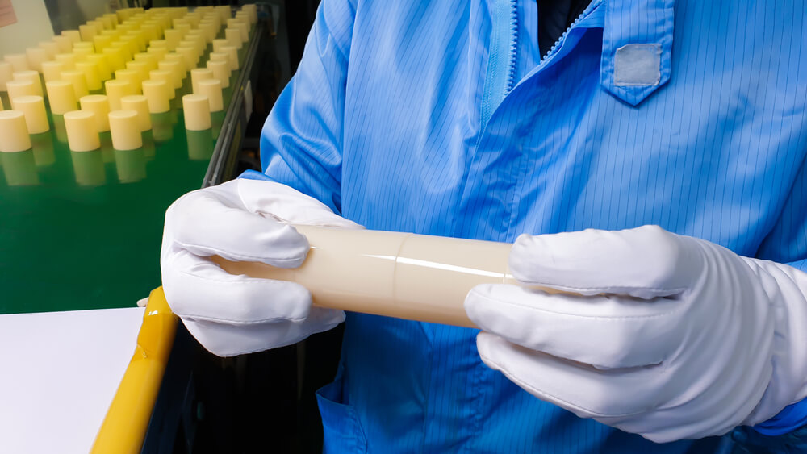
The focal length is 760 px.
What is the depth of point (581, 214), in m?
0.43
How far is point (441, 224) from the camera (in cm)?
46.4
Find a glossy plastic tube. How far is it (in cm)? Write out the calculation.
Pixel: (390, 272)
Endpoints: (214, 260), (512, 276)
Apparent size = √((512 − 214)² + (276 − 260)²) = 298 px
Physical size ≈ 16.2 cm
Depth = focal length × physical size ÷ apparent size = 760 × 16.2 ÷ 298 = 41.3 cm
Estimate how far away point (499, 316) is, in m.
0.38
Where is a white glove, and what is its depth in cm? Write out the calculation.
Pixel: (236, 240)
Endpoints: (229, 182), (255, 350)
Apparent size = √((255 − 229)² + (350 − 182)²) = 170 px
Physical size ≈ 9.6 cm
Depth = focal length × physical size ÷ apparent size = 760 × 9.6 ÷ 170 = 42.9 cm
